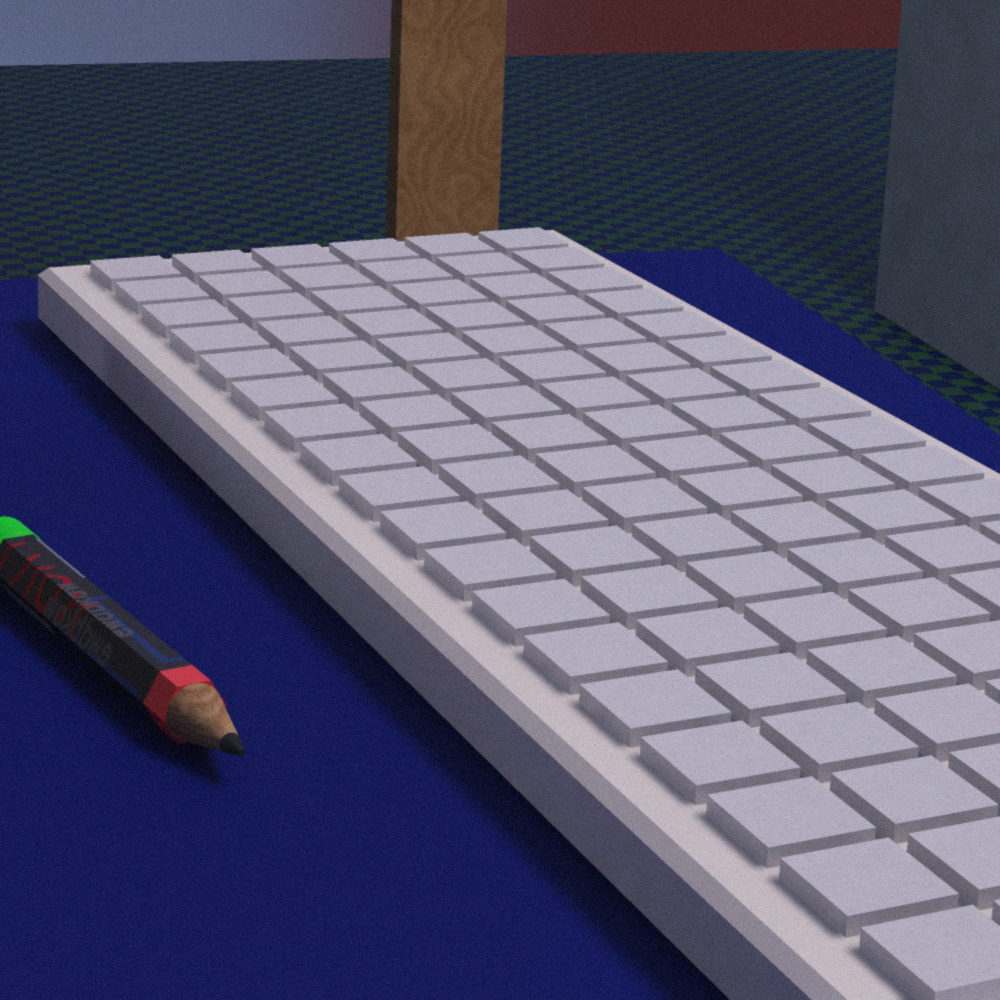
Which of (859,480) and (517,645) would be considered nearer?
(517,645)

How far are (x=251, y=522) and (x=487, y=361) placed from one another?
0.243 feet

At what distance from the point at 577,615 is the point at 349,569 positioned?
0.155 ft

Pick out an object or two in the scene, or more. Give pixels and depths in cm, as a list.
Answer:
- keyboard [618, 575]: 42.2 cm

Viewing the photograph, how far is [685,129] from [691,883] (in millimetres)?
4158

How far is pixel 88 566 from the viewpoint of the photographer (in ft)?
1.520

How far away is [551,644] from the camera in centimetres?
39.5

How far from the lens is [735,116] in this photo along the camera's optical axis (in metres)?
4.548

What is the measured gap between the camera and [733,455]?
48.1cm

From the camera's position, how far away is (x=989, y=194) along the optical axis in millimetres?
3082

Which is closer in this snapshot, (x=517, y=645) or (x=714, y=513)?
(x=517, y=645)

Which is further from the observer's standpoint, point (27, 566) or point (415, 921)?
point (27, 566)

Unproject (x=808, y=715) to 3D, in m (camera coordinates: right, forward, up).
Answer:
(0.044, 0.374, -0.030)

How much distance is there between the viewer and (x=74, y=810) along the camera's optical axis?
375mm

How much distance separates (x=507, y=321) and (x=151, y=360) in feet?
0.252

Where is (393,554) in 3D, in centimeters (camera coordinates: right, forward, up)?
(-1.8, 43.6, -0.9)

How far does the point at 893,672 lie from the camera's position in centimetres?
39.0

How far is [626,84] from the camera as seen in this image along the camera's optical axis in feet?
15.688
